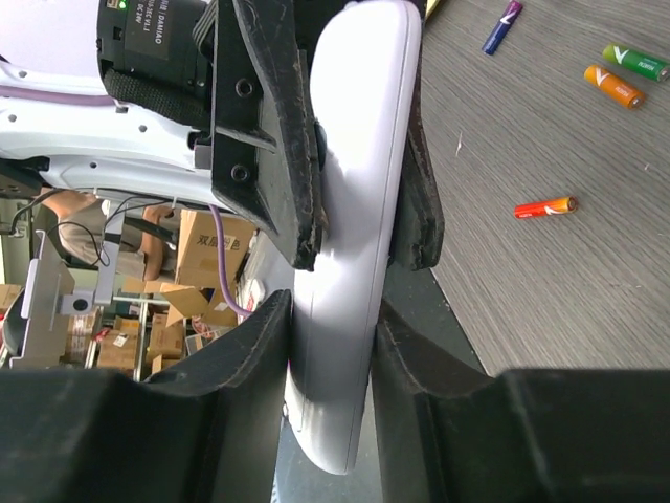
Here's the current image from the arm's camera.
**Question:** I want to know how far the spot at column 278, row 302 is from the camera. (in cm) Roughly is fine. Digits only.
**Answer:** 13

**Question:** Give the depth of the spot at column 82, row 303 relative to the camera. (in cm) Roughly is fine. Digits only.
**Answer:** 75

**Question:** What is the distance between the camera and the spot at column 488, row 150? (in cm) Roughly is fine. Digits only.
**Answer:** 35

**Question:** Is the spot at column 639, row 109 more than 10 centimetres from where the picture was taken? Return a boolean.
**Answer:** True

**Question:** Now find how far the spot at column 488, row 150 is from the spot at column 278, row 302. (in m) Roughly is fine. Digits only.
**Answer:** 0.28

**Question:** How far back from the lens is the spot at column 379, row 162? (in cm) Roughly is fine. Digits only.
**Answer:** 10

